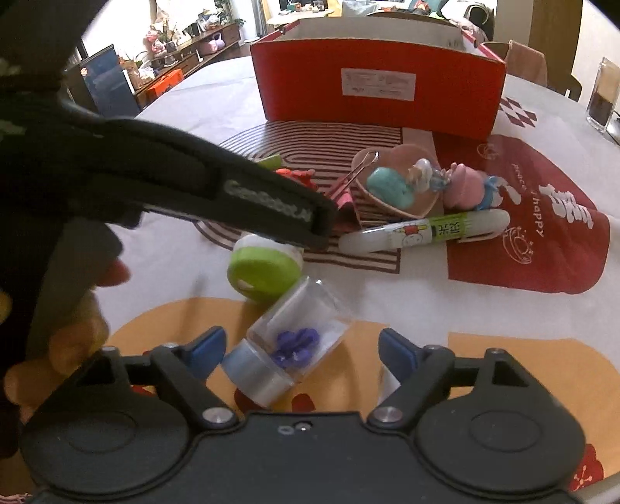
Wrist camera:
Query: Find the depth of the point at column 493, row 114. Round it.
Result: Around 25 cm.
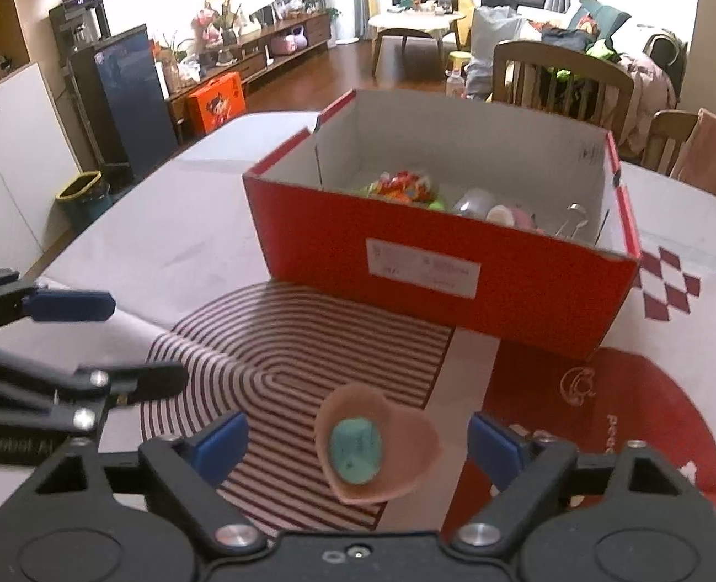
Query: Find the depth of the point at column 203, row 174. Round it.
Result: Around 54 cm.
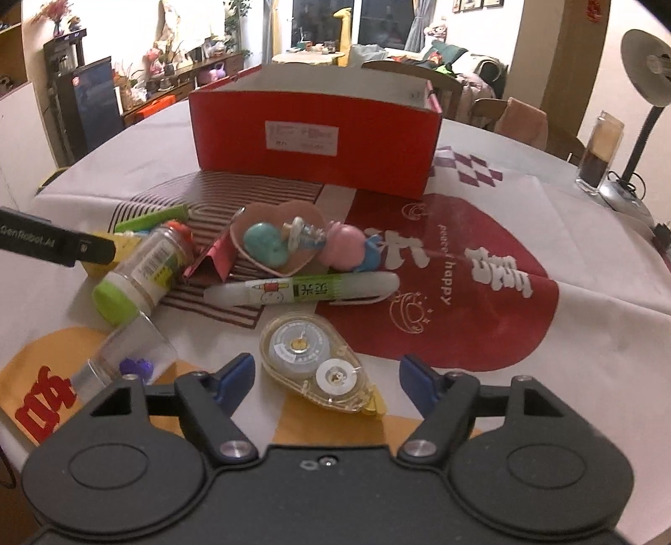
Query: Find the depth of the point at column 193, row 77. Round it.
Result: Around 274 cm.
